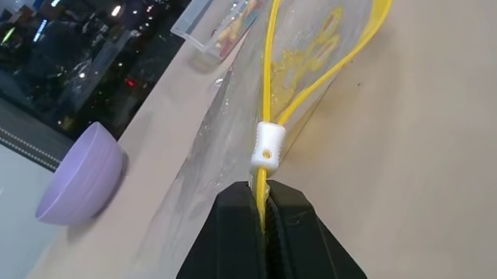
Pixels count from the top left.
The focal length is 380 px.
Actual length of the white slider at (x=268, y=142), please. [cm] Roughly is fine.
Approx. 1 centimeter

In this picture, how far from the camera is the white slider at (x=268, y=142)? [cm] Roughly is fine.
Approx. 9 centimeters

